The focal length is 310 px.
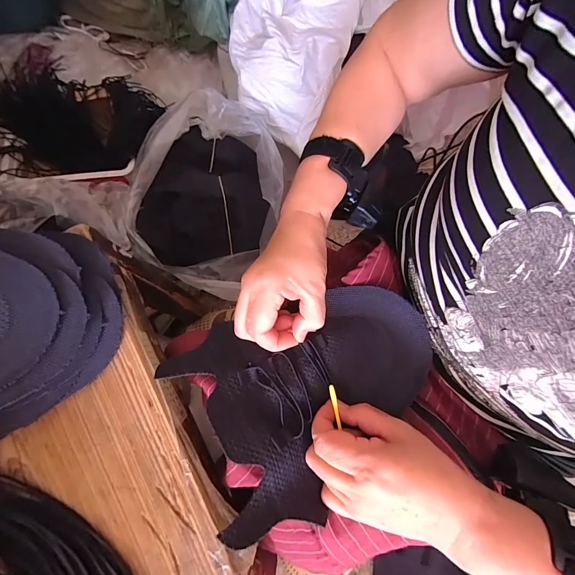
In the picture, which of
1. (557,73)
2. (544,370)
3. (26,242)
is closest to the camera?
(557,73)

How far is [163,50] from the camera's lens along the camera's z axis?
0.95 m

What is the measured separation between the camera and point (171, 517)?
274 mm

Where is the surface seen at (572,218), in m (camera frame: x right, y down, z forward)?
(0.156, -0.038, 0.171)

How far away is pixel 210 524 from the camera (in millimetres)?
273

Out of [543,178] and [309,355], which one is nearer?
[543,178]

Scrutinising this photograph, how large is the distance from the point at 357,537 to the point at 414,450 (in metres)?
0.11

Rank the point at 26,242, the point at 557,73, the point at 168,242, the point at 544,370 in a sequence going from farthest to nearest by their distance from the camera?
the point at 168,242 → the point at 26,242 → the point at 544,370 → the point at 557,73

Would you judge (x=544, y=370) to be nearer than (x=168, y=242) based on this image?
Yes

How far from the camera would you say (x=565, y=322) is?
18.1 centimetres

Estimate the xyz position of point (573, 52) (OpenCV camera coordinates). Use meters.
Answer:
(0.149, -0.122, 0.163)

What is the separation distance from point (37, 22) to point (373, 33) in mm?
1125

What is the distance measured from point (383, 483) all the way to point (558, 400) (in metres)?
0.13

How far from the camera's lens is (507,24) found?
0.20m

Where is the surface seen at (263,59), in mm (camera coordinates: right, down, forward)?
(-50, -478, 656)

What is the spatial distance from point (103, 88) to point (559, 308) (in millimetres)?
942

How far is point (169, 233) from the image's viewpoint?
59.3 centimetres

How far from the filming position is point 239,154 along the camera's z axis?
708 millimetres

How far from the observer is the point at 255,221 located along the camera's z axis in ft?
2.10

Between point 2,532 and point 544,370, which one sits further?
point 2,532

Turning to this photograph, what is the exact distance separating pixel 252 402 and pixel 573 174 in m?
0.27

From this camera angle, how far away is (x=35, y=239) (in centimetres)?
29.9

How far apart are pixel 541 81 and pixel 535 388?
190 mm
